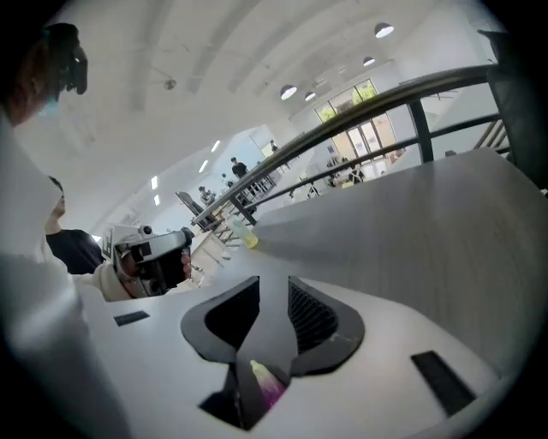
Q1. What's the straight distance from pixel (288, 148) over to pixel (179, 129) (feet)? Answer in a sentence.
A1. The Euclidean distance from pixel (288, 148) to pixel (179, 129) measures 10.7 feet.

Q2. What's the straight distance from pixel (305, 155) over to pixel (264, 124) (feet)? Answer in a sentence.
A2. The Euclidean distance from pixel (305, 155) to pixel (264, 124) measures 8.3 feet.

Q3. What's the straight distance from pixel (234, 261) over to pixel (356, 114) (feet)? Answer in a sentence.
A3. The Euclidean distance from pixel (234, 261) to pixel (356, 114) measures 2.9 feet.

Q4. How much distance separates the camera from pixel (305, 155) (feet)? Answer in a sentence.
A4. The distance between the camera and pixel (305, 155) comes out to 20.0 feet.

